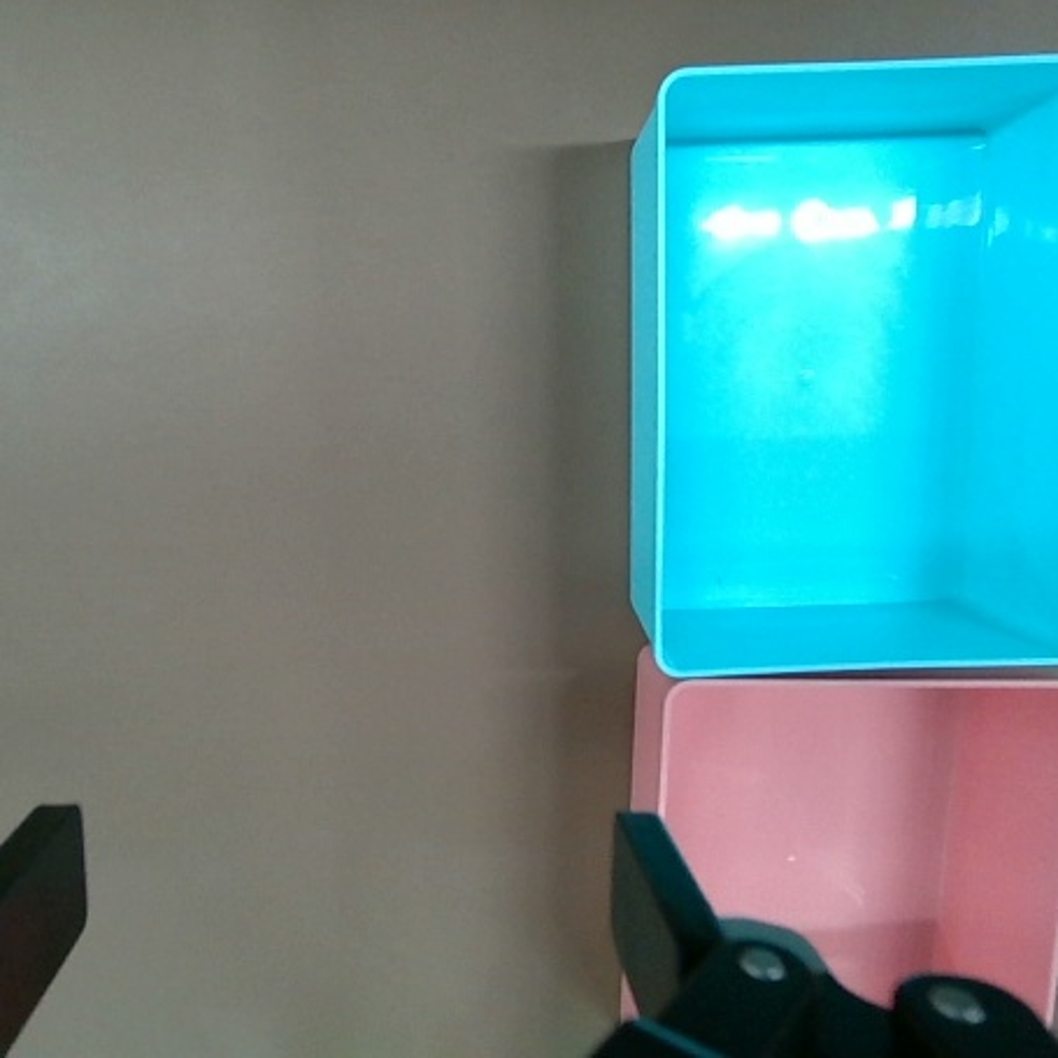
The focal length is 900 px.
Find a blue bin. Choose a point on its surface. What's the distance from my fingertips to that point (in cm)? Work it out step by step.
Where the fingertips would meet: at (355, 831), depth ≈ 16.4 cm
Blue bin: at (877, 242), depth ≈ 55.6 cm
Ahead = object depth - fingertip depth = 55.6 - 16.4 = 39.2 cm
Right of the fingertips ≈ 29.9 cm
Down from the fingertips ≈ -22.2 cm
Distance = sqrt(ahead^2 + right^2 + down^2) = sqrt(39.2^2 + 29.9^2 + (-22.2)^2) = 54.1 cm
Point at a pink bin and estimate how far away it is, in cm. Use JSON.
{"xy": [887, 819], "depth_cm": 61.0}
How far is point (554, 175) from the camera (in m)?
0.551
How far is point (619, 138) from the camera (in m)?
0.548
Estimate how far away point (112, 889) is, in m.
0.624
